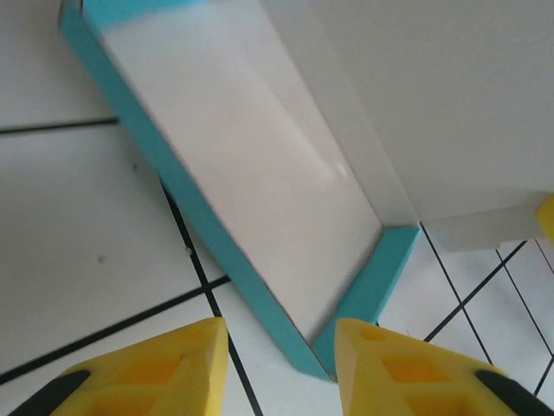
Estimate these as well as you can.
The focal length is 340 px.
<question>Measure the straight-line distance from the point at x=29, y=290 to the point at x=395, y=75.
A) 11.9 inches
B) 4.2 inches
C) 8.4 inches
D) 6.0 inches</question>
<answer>C) 8.4 inches</answer>
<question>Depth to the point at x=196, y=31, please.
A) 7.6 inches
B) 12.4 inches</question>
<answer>A) 7.6 inches</answer>
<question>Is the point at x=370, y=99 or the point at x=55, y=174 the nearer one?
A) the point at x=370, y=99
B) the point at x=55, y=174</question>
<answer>B) the point at x=55, y=174</answer>
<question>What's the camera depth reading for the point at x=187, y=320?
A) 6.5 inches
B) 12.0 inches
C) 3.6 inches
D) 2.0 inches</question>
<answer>A) 6.5 inches</answer>
